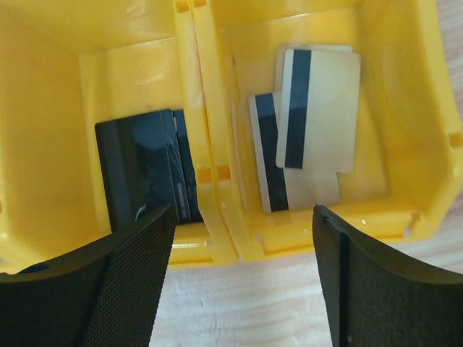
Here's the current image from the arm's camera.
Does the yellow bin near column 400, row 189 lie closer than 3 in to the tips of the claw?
no

